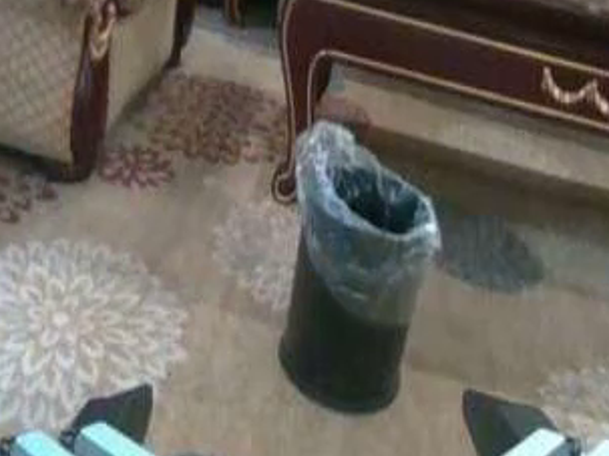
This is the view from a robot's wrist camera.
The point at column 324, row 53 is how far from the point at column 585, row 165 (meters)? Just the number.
1.31
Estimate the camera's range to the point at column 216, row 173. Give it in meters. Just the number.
1.73
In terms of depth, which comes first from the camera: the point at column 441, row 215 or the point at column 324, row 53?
point at column 324, row 53
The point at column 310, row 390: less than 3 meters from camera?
yes
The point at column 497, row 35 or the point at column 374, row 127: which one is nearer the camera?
point at column 497, row 35
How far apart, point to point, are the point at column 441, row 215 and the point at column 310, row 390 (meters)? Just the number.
0.79
